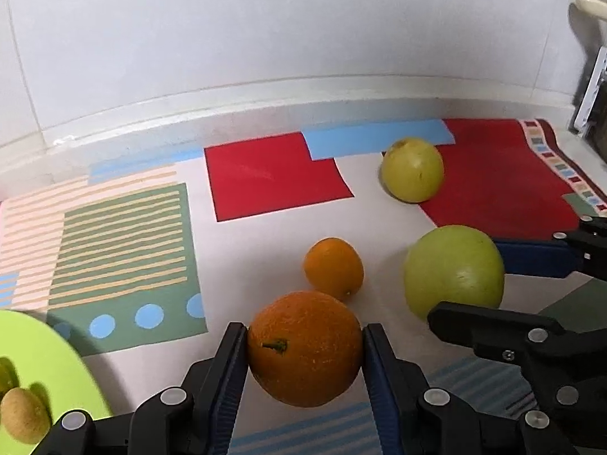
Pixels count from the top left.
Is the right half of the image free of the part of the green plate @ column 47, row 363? yes
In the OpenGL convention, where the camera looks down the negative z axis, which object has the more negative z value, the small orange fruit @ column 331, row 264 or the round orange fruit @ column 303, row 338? the small orange fruit
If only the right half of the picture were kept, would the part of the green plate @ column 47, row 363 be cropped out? yes
